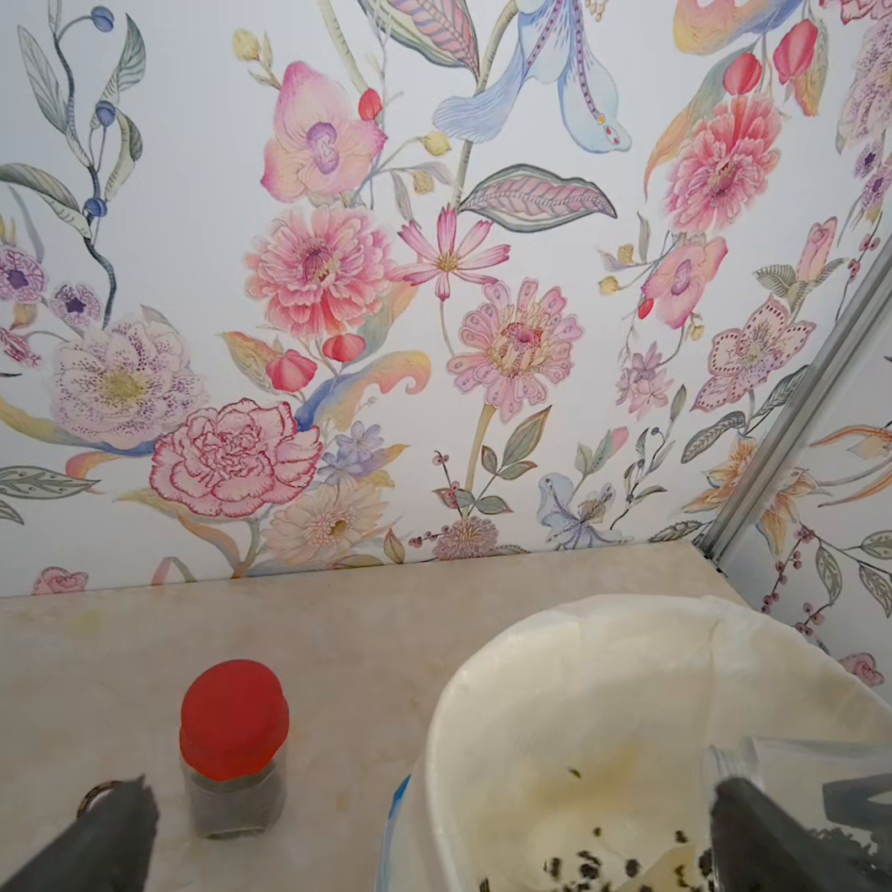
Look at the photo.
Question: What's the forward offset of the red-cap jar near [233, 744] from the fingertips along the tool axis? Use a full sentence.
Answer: The approach-axis offset between the TCP and the red-cap jar near [233, 744] is 7.6 inches.

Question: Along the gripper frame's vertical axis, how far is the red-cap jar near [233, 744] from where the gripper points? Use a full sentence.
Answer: The gripper's vertical error to the red-cap jar near [233, 744], expressed in its own frame, is 8.3 inches down.

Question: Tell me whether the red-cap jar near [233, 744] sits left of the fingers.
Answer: yes

